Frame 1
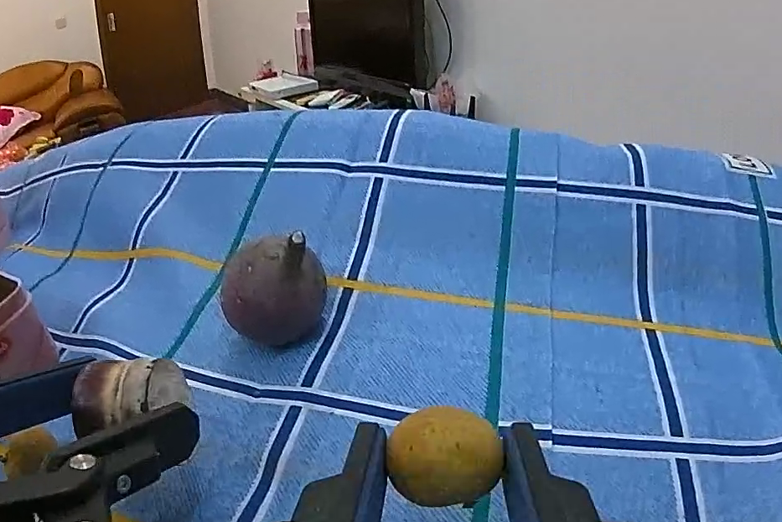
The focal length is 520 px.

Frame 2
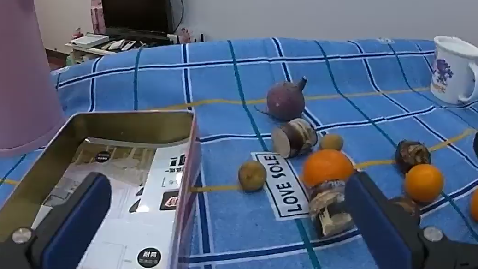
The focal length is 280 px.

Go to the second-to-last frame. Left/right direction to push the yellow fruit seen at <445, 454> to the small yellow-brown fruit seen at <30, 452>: left.
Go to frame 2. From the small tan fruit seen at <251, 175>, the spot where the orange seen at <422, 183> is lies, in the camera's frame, 0.155 meters right, 0.008 meters down and 0.044 meters back.
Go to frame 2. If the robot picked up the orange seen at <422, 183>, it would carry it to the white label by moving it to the left in the frame.
